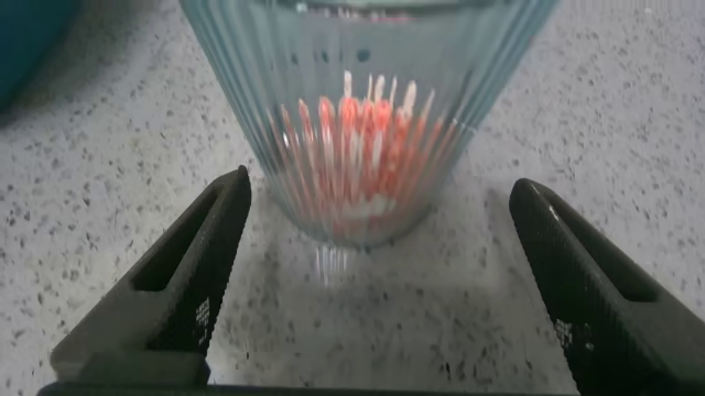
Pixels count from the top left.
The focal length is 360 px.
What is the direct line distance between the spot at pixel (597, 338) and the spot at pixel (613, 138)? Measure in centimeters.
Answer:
About 13.6 cm, straight-line.
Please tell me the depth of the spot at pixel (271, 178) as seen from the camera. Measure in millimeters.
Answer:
Approximately 147 mm.
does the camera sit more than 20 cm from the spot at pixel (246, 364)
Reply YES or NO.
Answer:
NO.
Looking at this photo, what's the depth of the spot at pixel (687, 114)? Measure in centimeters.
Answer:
It's about 18.3 cm away.
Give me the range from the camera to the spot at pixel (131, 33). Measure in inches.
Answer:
Estimated at 7.9 in.
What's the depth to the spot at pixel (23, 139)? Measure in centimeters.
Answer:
Close to 16.4 cm.
